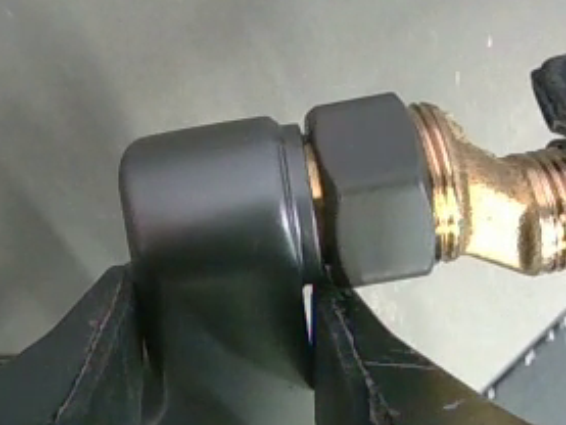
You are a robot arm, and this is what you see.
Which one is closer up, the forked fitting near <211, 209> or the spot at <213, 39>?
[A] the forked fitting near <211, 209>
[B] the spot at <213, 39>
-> A
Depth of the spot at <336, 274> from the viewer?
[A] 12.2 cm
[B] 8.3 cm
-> A
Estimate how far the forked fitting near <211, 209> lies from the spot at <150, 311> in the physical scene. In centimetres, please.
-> 2.0 cm
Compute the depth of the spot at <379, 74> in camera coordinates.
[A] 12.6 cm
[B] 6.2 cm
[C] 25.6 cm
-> C
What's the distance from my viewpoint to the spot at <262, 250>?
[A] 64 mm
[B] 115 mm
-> B
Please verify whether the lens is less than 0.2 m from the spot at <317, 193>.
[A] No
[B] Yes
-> B
